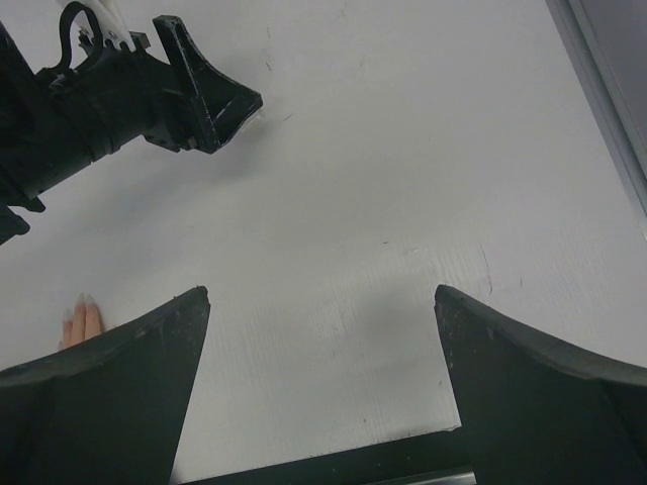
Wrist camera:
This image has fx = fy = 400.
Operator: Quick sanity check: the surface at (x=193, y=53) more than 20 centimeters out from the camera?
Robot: yes
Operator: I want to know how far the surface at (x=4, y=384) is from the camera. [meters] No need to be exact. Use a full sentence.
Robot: The distance from the camera to the surface at (x=4, y=384) is 0.06 meters.
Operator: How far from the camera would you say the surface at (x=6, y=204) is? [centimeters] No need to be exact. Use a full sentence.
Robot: The distance from the camera to the surface at (x=6, y=204) is 24 centimeters.
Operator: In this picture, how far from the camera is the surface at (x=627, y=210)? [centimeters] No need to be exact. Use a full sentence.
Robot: Along the camera's viewing axis, the surface at (x=627, y=210) is 35 centimeters out.
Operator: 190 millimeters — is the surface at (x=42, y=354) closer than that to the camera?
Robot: no
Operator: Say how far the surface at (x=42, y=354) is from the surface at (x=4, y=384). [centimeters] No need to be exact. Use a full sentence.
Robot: The straight-line distance between the surface at (x=42, y=354) and the surface at (x=4, y=384) is 49 centimeters.
